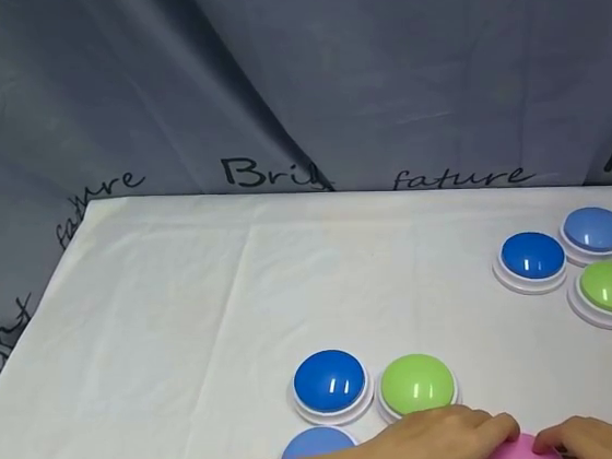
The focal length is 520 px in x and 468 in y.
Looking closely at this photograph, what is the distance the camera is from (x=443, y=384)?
50.3 centimetres

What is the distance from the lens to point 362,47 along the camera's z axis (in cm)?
53.6

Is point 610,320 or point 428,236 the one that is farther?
point 428,236

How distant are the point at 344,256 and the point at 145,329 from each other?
0.255m

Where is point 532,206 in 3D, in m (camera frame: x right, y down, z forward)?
(0.306, -0.035, 0.668)

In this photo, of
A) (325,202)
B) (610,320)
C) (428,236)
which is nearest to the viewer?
(610,320)

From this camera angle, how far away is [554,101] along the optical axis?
0.588m

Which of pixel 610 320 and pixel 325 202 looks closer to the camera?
pixel 610 320

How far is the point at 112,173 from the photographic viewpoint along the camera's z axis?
2.564 ft

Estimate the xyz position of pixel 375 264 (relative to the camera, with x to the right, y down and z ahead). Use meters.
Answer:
(0.088, 0.049, 0.642)

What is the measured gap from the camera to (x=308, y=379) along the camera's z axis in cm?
53.0

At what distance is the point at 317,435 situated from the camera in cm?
47.9

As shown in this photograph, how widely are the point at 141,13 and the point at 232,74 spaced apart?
102 millimetres

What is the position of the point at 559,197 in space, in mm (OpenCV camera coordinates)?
(345, -49, 671)

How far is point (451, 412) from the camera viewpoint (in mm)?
403

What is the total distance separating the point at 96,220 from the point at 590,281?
0.658m

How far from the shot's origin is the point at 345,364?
0.529 m

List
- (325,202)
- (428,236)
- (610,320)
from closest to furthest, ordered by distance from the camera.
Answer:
(610,320), (428,236), (325,202)

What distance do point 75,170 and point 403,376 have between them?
0.547 metres

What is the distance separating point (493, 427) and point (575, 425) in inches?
2.88

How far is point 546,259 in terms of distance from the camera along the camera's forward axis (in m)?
0.575

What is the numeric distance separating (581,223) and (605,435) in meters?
0.315
